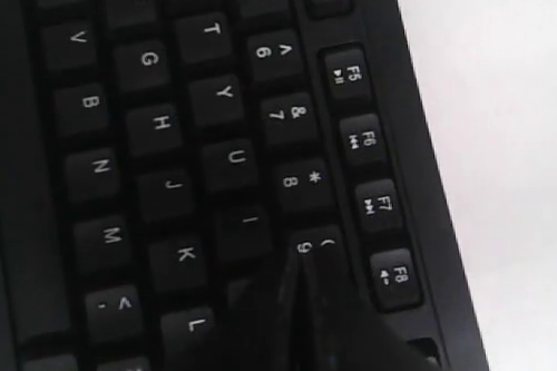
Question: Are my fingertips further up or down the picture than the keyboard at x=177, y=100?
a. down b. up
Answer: a.

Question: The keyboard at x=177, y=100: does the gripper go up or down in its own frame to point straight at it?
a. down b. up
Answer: b.

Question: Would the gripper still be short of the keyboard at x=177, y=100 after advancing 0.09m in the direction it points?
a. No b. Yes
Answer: a.

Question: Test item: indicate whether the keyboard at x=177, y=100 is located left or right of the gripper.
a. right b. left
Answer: b.

